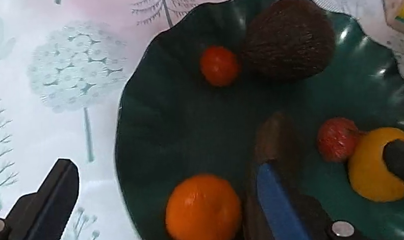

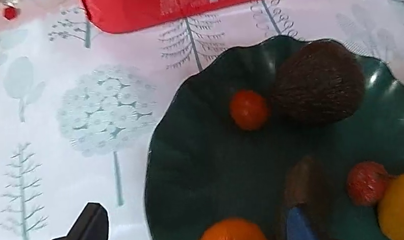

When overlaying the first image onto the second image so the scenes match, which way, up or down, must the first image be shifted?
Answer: down
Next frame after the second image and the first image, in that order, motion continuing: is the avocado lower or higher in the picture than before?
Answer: higher
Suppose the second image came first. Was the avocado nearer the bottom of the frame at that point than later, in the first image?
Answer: yes
